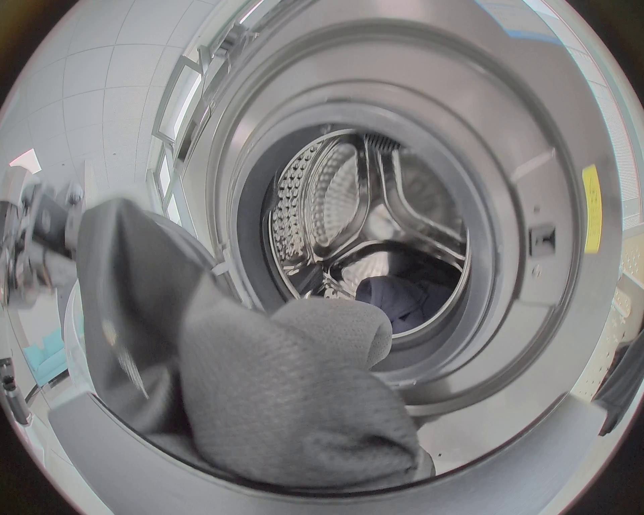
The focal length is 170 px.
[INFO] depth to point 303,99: 0.121 m.
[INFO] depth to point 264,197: 0.240 m.
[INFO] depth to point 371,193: 0.382 m.
